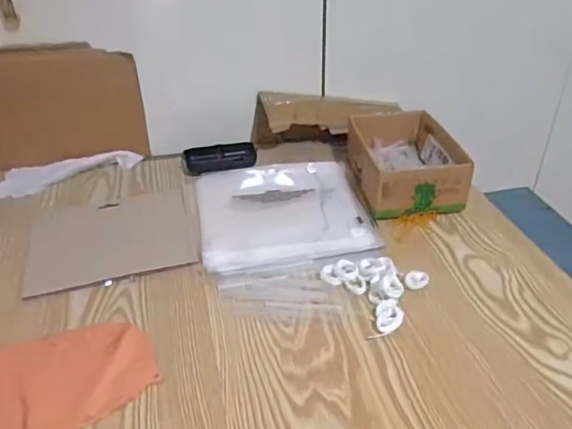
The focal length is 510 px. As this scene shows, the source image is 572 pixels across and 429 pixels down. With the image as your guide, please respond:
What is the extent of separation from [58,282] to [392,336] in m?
0.379

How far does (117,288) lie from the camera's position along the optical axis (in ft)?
1.909

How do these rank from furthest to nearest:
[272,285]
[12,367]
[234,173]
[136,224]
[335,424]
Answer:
[234,173] → [136,224] → [272,285] → [12,367] → [335,424]

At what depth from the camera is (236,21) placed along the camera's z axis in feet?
2.511

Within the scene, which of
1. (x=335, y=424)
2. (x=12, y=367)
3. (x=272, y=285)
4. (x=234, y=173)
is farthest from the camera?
(x=234, y=173)

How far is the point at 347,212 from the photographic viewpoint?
2.206ft

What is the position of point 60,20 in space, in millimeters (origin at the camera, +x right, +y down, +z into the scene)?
(-314, -270, 715)

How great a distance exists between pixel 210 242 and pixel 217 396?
219mm

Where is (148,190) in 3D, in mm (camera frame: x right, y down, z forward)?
(-202, -35, 757)

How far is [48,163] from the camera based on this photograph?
812mm

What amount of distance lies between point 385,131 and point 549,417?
48.0 centimetres

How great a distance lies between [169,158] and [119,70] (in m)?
0.151

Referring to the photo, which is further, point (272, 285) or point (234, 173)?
point (234, 173)

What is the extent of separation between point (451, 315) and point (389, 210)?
6.68 inches

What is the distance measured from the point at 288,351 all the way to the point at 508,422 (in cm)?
20.1

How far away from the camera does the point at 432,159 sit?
75.8 centimetres

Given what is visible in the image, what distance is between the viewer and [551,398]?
44.8 cm

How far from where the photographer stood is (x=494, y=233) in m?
0.649

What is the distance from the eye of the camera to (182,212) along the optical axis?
0.697 m

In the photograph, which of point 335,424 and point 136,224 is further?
point 136,224

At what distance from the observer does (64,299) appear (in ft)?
1.873

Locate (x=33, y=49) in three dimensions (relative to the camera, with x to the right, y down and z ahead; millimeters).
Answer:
(-359, -236, 732)

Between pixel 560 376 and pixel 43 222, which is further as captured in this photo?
pixel 43 222
